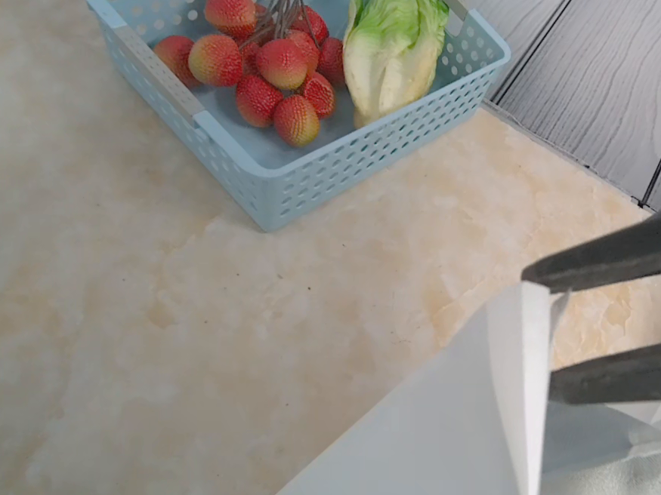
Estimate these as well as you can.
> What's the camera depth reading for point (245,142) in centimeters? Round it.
48 centimeters
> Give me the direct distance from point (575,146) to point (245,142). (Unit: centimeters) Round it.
39 centimeters
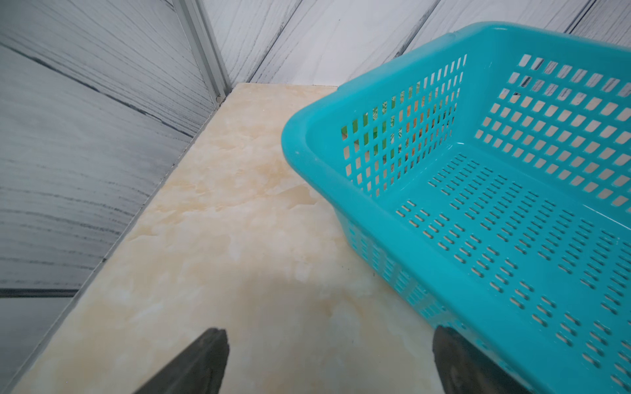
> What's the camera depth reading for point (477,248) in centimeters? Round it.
18 centimeters
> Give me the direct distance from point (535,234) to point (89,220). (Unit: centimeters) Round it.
41 centimeters
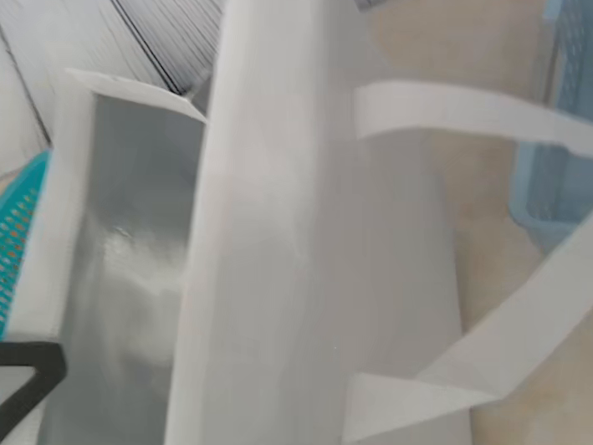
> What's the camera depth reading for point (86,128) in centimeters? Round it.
27 centimeters
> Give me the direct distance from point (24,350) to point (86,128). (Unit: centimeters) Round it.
10 centimeters
